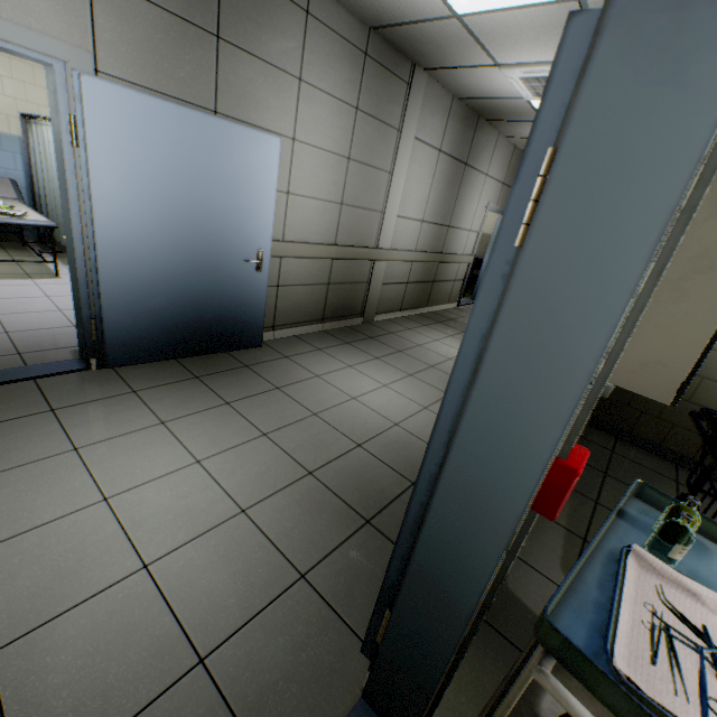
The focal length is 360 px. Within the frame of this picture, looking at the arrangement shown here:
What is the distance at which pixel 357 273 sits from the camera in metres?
5.04

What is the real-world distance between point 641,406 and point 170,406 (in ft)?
14.0

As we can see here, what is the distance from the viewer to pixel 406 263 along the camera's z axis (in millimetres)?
5867

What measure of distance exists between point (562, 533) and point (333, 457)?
5.14 ft

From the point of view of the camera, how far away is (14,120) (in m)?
5.43

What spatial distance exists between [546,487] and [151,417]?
2597 mm

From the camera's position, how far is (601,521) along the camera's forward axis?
2475 mm

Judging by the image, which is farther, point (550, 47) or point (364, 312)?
point (364, 312)

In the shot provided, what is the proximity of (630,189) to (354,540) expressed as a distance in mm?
1924

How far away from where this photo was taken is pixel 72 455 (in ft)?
6.93

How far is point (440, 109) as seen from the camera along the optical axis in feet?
16.4

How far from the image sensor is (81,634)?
4.42 feet

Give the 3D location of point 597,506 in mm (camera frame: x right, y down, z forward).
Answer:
(1742, 1081, 2611)

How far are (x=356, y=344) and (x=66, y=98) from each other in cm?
336

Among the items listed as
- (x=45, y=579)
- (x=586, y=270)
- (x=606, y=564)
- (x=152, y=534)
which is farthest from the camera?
(x=152, y=534)

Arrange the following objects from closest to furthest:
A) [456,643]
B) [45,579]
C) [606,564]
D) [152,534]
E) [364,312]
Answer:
1. [456,643]
2. [606,564]
3. [45,579]
4. [152,534]
5. [364,312]

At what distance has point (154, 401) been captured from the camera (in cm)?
274

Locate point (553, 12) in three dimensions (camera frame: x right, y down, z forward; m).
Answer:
(1.52, -2.69, 2.79)

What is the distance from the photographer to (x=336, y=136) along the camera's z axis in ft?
12.7

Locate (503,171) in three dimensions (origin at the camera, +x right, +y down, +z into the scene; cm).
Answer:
(291, -374, 720)

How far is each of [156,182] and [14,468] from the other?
2.08 meters

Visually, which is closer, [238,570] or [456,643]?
[456,643]

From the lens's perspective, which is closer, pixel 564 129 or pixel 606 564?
pixel 564 129
